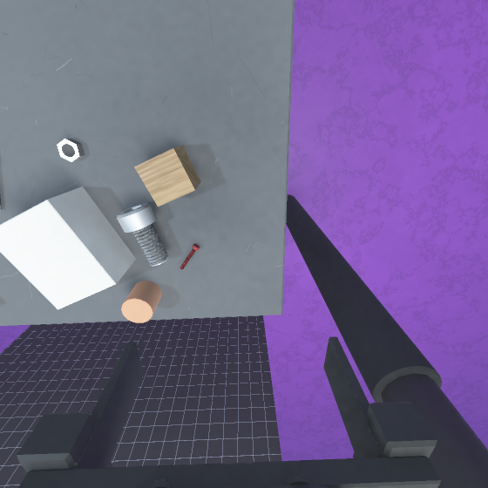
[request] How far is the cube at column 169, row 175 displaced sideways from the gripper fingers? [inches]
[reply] left 2.0 inches
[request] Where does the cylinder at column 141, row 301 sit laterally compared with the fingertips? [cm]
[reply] left 9.3 centimeters
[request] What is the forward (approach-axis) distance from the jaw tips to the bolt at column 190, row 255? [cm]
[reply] ~14.7 centimeters
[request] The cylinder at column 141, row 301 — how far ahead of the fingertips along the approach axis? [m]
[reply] ~0.120 meters
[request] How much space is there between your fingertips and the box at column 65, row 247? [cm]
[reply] ~17.3 centimeters
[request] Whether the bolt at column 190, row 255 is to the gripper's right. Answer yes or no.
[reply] no
